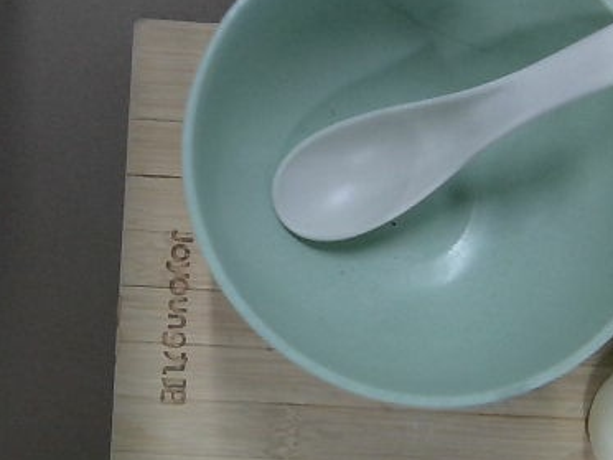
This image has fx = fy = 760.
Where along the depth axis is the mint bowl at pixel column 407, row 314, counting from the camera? ~25.2 cm
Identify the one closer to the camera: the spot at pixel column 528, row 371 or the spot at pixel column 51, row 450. The spot at pixel column 528, row 371
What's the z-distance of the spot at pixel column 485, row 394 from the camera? ~20.3 cm
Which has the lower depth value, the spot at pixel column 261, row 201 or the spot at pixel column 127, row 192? The spot at pixel column 261, row 201
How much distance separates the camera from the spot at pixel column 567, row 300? ~23.0 cm
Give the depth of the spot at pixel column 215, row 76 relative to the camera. ~21.1 cm
